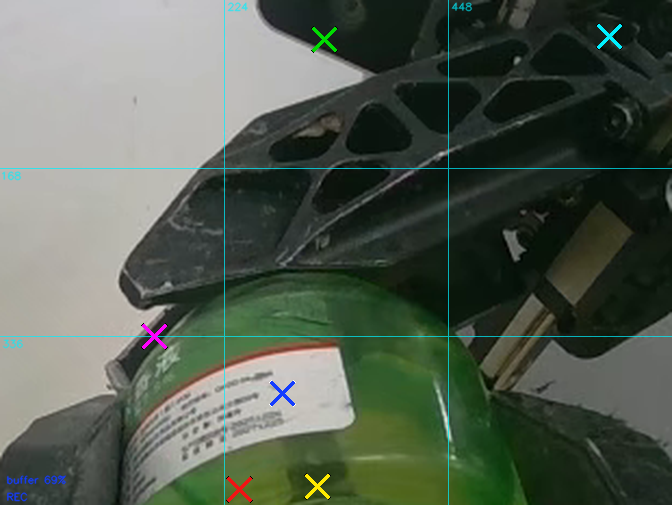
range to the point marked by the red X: 7.2 cm
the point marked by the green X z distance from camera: 17.9 cm
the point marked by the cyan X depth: 13.2 cm
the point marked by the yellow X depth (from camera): 7.2 cm
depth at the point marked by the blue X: 7.8 cm
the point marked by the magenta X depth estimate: 9.6 cm
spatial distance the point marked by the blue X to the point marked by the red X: 1.0 cm
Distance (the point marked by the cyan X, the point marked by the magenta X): 8.0 cm
